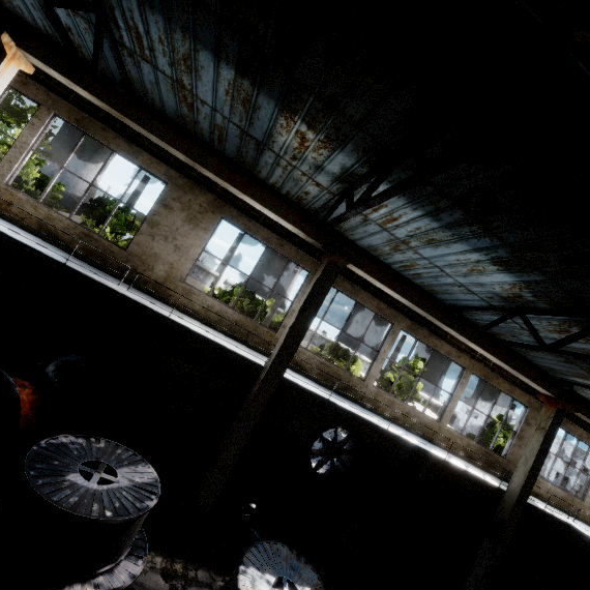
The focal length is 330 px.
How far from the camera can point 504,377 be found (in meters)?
14.7

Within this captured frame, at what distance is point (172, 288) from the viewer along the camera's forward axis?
36.6ft

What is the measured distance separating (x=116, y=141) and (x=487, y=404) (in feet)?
221

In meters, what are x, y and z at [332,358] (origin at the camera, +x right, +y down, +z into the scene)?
(3.38, 5.64, 29.53)

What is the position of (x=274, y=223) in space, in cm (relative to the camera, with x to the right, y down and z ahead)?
(-72, -260, 1189)

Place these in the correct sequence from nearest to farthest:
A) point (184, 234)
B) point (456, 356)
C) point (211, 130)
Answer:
point (211, 130)
point (184, 234)
point (456, 356)

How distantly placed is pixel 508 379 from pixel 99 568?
52.2 ft

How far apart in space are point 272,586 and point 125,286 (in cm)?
852

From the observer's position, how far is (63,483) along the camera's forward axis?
4.80m

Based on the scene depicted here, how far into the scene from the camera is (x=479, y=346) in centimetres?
1066

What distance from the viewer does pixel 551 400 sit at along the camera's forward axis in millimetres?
11888

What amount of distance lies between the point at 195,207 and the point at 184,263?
1.93 metres

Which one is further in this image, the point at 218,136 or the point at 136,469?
the point at 218,136

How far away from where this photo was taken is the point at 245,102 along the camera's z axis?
26.6ft

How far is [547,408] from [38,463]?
14.8 m

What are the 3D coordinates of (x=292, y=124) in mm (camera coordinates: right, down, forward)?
(-60, -4087, 7955)

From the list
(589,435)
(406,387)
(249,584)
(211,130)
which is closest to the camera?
(249,584)

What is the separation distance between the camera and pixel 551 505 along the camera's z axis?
15.7 metres

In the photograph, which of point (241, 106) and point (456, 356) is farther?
point (456, 356)

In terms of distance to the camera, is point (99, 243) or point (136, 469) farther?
point (99, 243)

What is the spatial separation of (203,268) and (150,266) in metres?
43.5

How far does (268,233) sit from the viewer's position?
11932 millimetres

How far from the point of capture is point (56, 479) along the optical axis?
4805 millimetres
